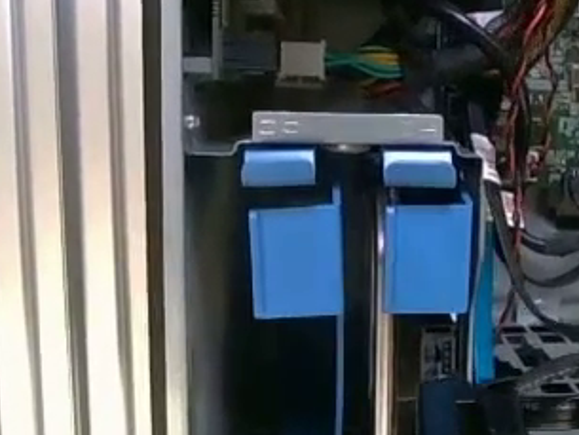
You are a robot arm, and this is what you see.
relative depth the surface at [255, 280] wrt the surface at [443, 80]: -7.1 centimetres
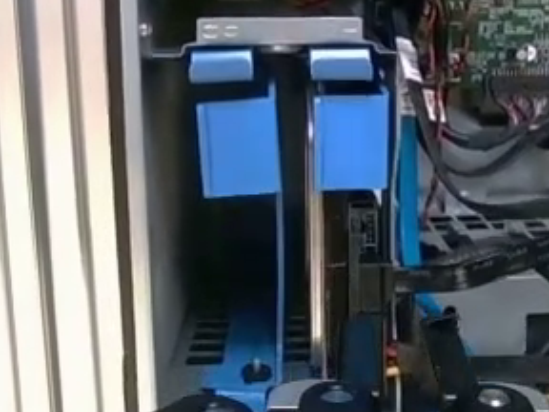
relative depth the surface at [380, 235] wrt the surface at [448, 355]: 8.6 centimetres
